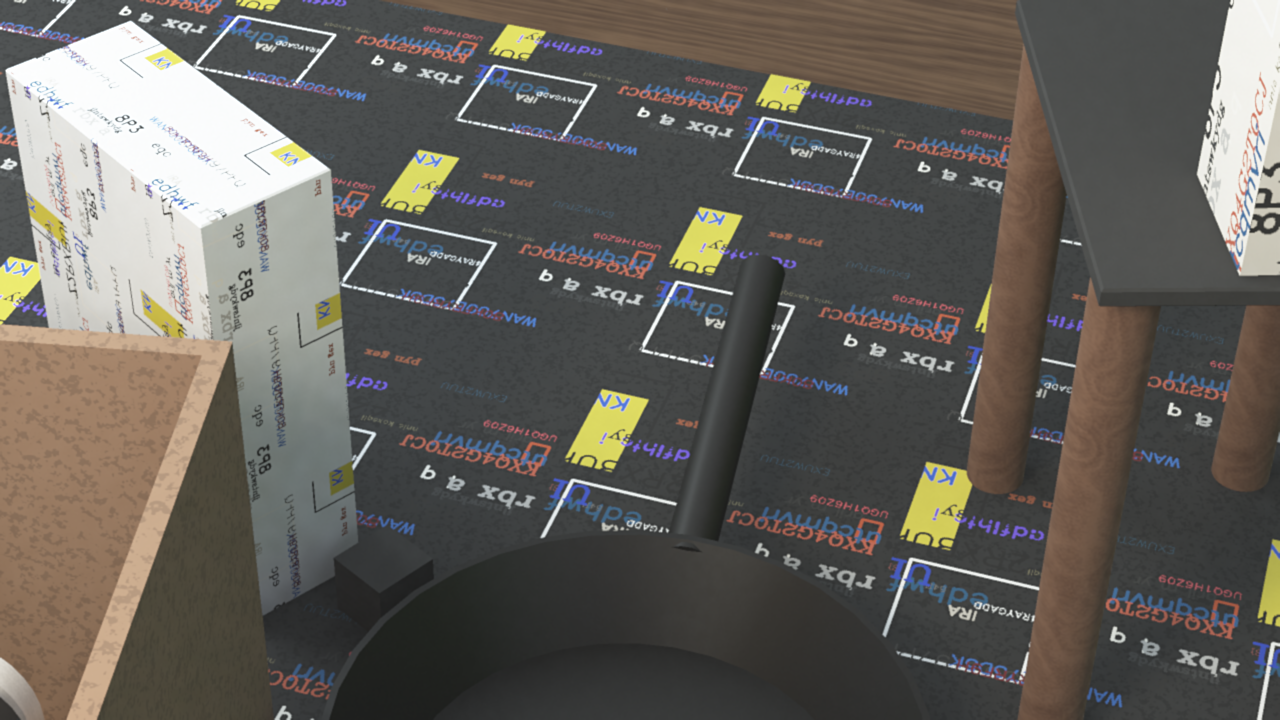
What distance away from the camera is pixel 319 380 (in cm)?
102.7

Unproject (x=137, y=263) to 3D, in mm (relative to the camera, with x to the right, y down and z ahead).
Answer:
(-202, -39, 1000)

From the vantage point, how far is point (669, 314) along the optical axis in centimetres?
124.8

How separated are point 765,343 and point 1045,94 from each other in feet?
0.723

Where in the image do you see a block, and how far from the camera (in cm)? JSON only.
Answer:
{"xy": [379, 575], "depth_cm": 105.6}

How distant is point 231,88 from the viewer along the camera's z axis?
1.402 metres

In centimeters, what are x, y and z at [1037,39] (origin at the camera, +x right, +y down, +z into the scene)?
(15.9, -12.8, 99.5)

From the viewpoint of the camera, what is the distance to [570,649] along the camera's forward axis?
1.060 m

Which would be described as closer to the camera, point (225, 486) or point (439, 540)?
point (225, 486)

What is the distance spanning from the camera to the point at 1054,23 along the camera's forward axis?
3.297ft

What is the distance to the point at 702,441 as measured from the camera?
42.98 inches

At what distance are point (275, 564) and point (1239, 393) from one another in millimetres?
436

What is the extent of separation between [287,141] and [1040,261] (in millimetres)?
324

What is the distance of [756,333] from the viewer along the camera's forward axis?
1132 mm

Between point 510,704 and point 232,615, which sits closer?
point 232,615

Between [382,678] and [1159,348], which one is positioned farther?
[1159,348]

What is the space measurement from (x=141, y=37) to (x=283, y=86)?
0.362m

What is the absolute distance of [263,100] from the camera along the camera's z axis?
1393 mm
